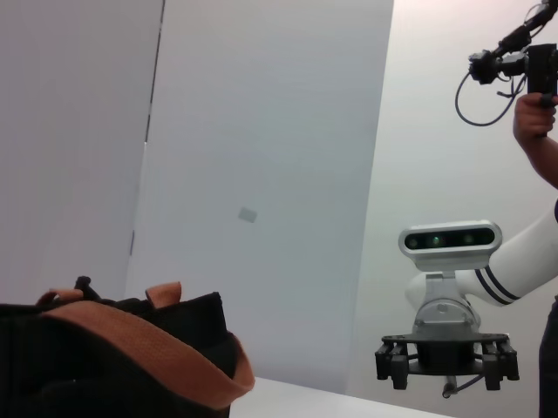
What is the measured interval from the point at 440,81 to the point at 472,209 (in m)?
0.551

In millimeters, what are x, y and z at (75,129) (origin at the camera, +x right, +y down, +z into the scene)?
(-285, -119, 770)

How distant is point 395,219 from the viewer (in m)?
2.252

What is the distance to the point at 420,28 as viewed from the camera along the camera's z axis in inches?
88.81

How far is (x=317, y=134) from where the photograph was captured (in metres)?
0.937

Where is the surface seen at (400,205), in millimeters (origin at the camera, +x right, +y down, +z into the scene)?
(538, -27, 2249)

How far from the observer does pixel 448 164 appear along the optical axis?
2221mm

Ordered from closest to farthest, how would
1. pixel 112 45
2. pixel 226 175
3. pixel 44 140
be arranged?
1. pixel 44 140
2. pixel 112 45
3. pixel 226 175

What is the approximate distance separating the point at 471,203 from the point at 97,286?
172.7cm

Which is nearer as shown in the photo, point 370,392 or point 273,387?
point 273,387

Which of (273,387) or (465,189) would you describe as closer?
(273,387)

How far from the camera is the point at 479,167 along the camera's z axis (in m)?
2.202

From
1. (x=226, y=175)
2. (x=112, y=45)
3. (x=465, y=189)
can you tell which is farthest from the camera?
(x=465, y=189)

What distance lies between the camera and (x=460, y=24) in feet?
7.308

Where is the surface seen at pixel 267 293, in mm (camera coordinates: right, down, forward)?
(-11, 146, 937)

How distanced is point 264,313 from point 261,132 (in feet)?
1.062

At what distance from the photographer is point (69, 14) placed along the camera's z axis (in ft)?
2.350

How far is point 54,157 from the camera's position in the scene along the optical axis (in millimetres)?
732

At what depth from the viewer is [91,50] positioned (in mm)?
783

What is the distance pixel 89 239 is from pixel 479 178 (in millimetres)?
1777

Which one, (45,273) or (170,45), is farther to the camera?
(170,45)

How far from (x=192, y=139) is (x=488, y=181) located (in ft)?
5.238

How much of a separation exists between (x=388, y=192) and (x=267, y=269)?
1422mm
